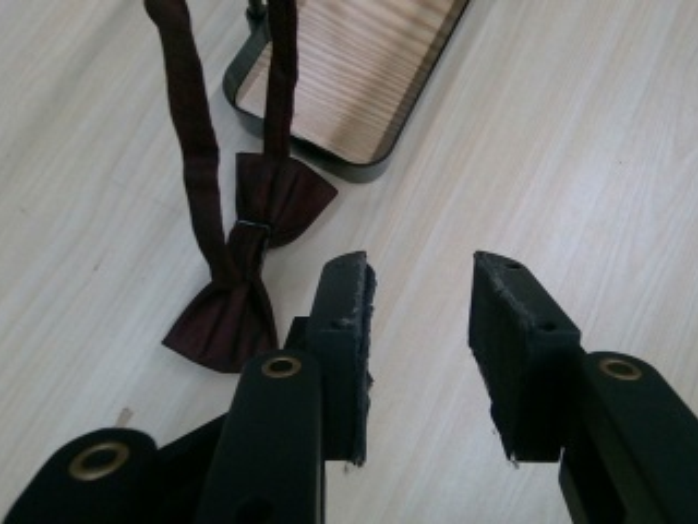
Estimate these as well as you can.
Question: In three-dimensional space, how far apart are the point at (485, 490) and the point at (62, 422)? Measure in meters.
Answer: 0.226 m

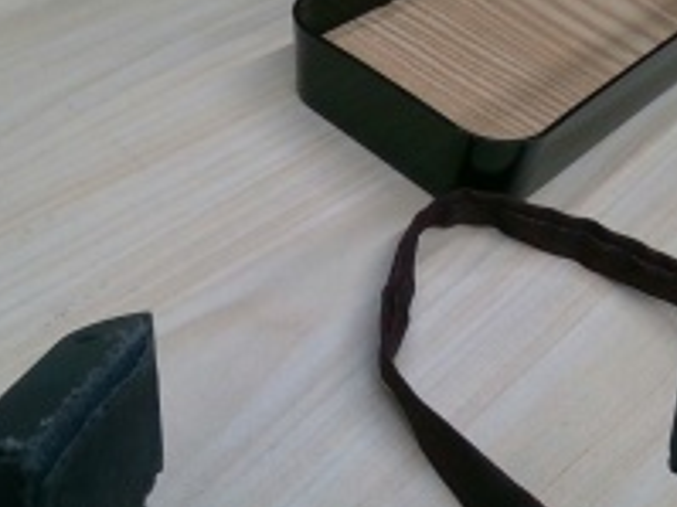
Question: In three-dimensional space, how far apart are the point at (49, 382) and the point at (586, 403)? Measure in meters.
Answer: 0.152 m

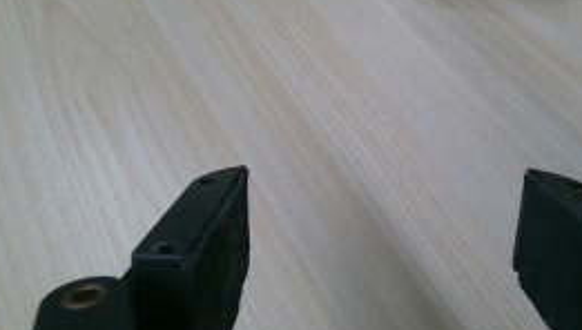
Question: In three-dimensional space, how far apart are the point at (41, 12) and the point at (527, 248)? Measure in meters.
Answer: 0.226 m

